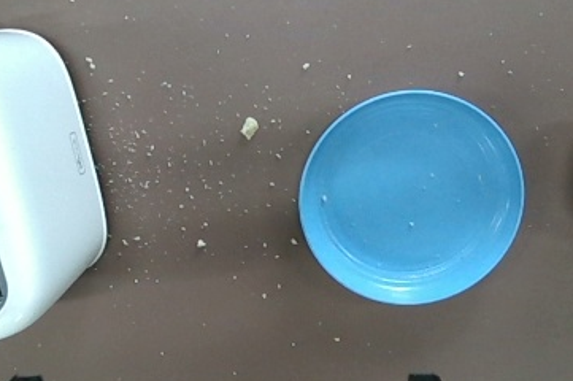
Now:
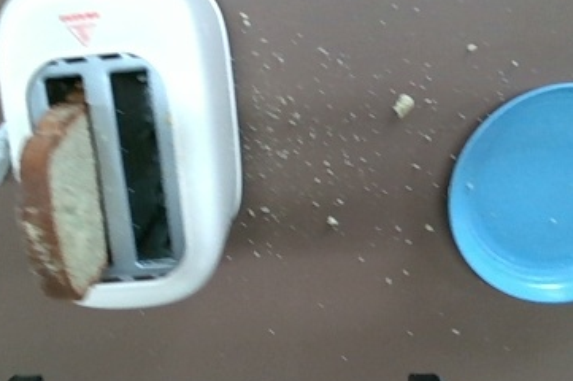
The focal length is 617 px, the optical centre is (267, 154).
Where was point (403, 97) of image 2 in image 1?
[248, 120]
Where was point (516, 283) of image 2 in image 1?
[385, 288]
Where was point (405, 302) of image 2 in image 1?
[284, 315]
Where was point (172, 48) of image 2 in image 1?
out of view
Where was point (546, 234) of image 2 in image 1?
[407, 237]
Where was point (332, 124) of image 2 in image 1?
[186, 152]
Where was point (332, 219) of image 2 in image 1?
[201, 242]
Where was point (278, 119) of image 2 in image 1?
[135, 153]
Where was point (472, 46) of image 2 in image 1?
[306, 65]
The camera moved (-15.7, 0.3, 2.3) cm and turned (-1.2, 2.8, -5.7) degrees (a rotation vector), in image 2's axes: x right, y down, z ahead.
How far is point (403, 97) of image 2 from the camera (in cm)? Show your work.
Match in image 1: (248, 120)
Lens distortion: small
Without the rotation = (248, 120) rotated by (1.2, -2.8, 5.7) degrees = (222, 104)
Shift in x = 222 - 403 = -181 px
Pixels from centre = 222 - 267 = -45 px
Depth = (focal length * move right - pixels from centre * move ahead) / shift = (617 * (-15.7) - (-45) * 2.3) / (-181) = (-9686.9 - (-103.5)) / (-181) = -9583.4 / (-181) = 52.9 cm
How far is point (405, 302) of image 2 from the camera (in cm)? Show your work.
Match in image 1: (284, 315)
Lens distortion: small
Without the rotation = (284, 315) rotated by (1.2, -2.8, 5.7) degrees = (239, 301)
Shift in x = 239 - 405 = -166 px
Pixels from centre = 239 - 267 = -28 px
Depth = (focal length * move right - pixels from centre * move ahead) / shift = (617 * (-15.7) - (-28) * 2.3) / (-166) = (-9686.9 - (-64.4)) / (-166) = -9622.5 / (-166) = 58.0 cm
